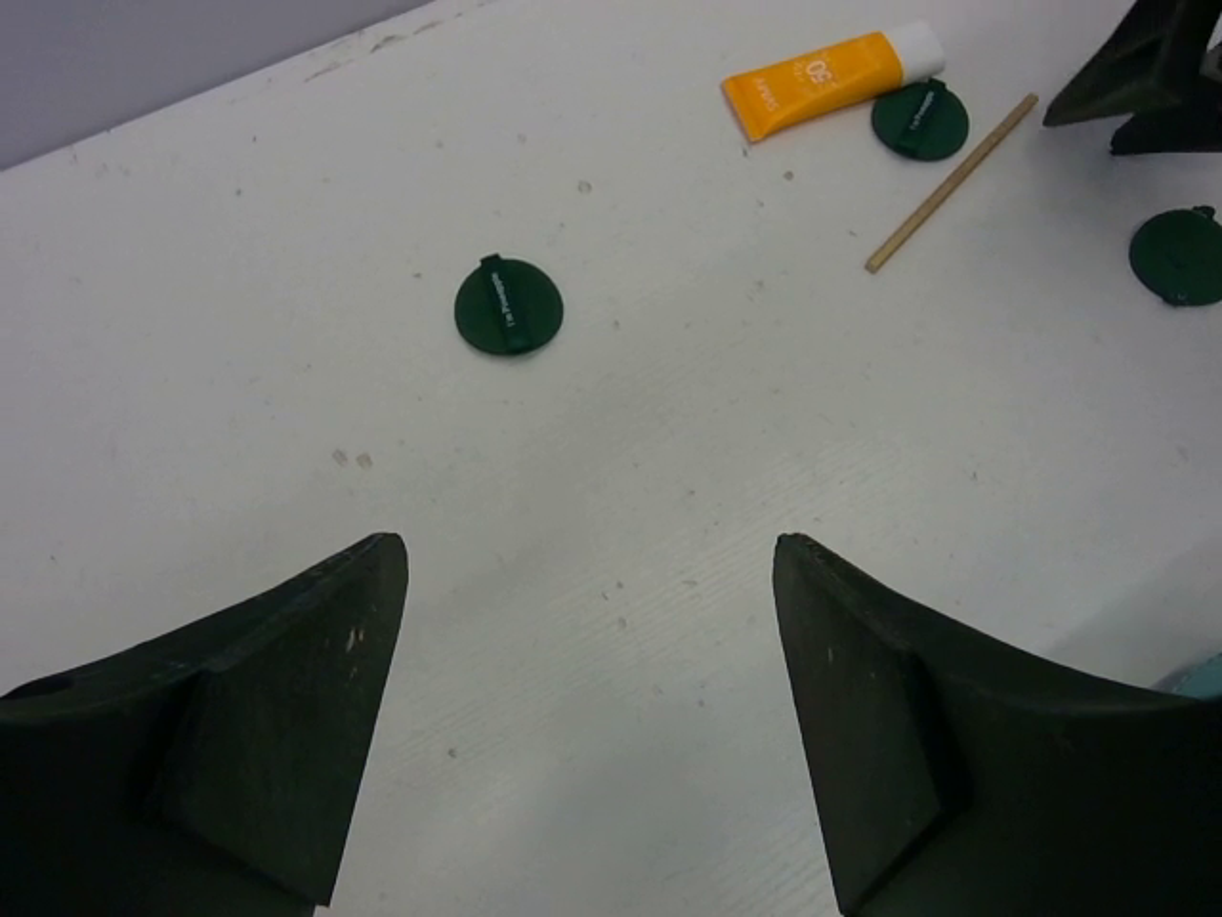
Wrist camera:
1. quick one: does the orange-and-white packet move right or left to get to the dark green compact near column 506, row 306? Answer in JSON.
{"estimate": "left"}
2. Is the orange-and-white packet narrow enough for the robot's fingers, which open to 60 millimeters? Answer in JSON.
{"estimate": true}
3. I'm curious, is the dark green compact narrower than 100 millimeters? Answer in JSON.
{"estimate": true}
